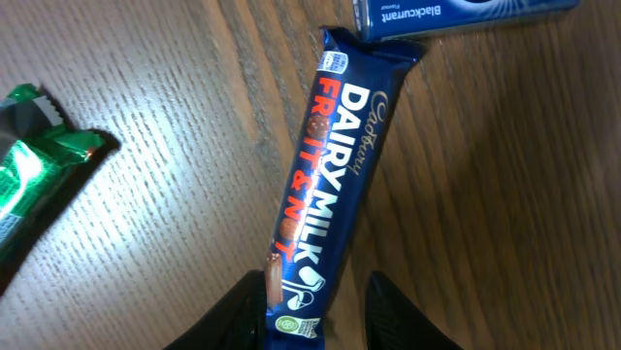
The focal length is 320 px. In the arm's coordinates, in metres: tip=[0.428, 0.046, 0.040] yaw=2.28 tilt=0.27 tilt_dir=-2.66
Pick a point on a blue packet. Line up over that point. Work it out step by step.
Blue packet: at (363, 69)
Spot straight below the gripper: (304, 242)
Error right in the picture: about 0.022 m
Error up in the picture: about 0.069 m
Picture right, in the arm's axes = (cos(yaw), sin(yaw)) = (cos(2.28), sin(2.28)) = (-0.651, 0.759)
Picture up, in the arm's axes = (-sin(yaw), cos(yaw)) = (-0.759, -0.651)
Move = error right * picture right + error up * picture up = 0.022 * (-0.651, 0.759) + 0.069 * (-0.759, -0.651) = (-0.067, -0.028) m
Target = tip + move = (0.428, 0.046) + (-0.067, -0.028) = (0.361, 0.018) m
Length of the move = sqrt((-0.067)^2 + (-0.028)^2) = 0.073 m
Lined up before the move (within 0.02 m)? 0.073 >= 0.02, so no
